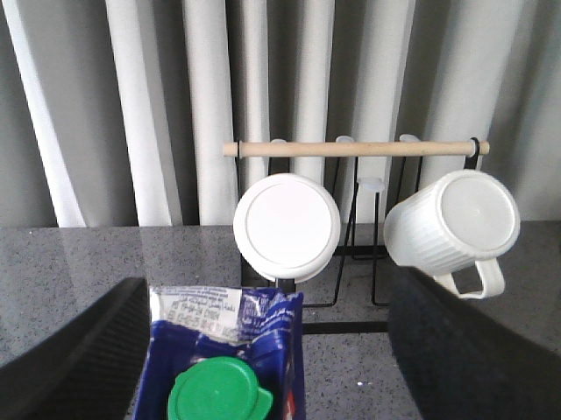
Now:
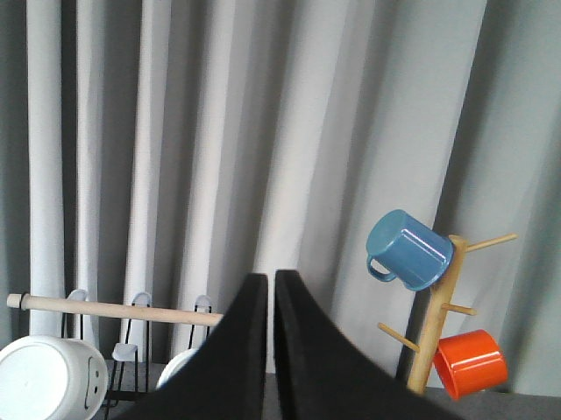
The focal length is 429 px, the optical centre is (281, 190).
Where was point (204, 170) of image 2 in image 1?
out of view
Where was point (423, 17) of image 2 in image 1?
out of view
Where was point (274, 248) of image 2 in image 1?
[466, 79]
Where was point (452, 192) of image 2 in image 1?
out of view
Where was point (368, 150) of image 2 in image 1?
out of view
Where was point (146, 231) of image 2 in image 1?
[326, 72]
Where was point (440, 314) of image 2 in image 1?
out of view
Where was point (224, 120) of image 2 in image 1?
out of view
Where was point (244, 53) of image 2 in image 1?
out of view
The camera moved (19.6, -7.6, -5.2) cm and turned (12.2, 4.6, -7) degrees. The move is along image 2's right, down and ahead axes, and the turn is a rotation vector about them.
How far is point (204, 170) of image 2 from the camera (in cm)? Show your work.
Match in image 1: out of view, so can't triangulate
Depth ~ 55.6 cm
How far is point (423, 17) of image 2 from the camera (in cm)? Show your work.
Match in image 1: out of view, so can't triangulate
Depth ~ 53.0 cm
